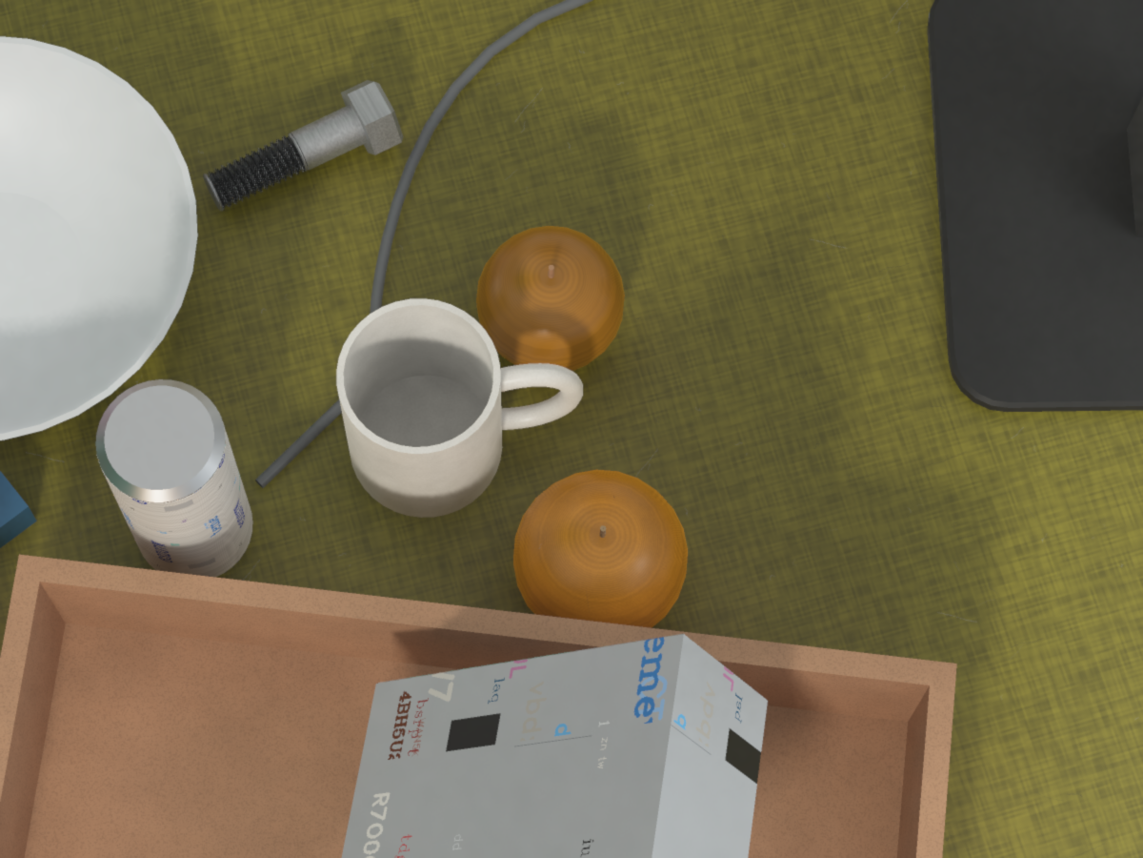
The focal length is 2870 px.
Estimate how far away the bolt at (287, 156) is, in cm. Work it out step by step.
Real span: about 9.3 cm
Endpoints: (210, 193), (391, 107)
Span in the image = sqrt((391 - 210)^2 + (193 - 107)^2) = 200 px
Depth = focal length * real span / span in the image = 2870 * 9.3 / 200 = 133.5 cm
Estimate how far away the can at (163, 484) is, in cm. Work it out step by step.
Real span: about 5.1 cm
Endpoints: (116, 501), (234, 461)
Span in the image = sqrt((234 - 116)^2 + (501 - 461)^2) = 125 px
Depth = focal length * real span / span in the image = 2870 * 5.1 / 125 = 117.1 cm
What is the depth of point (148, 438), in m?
1.173
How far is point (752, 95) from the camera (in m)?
1.371
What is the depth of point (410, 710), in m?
1.180
